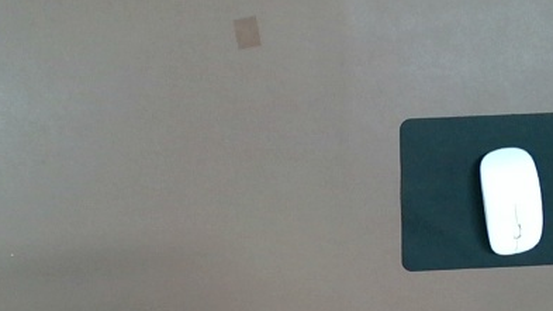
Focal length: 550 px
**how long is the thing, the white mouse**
110mm

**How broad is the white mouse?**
57mm

